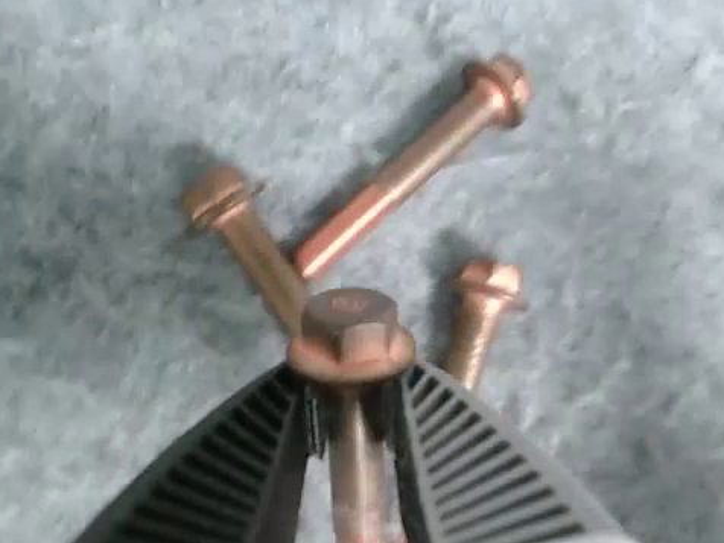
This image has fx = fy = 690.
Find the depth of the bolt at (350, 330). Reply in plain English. The bolt at (350, 330) sits about 11 cm away.
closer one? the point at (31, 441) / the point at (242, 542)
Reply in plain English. The point at (242, 542) is in front.
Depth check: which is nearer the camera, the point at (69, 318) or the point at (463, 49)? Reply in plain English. The point at (69, 318) is in front.
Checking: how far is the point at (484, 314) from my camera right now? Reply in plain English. Roughly 16 cm from the viewpoint.
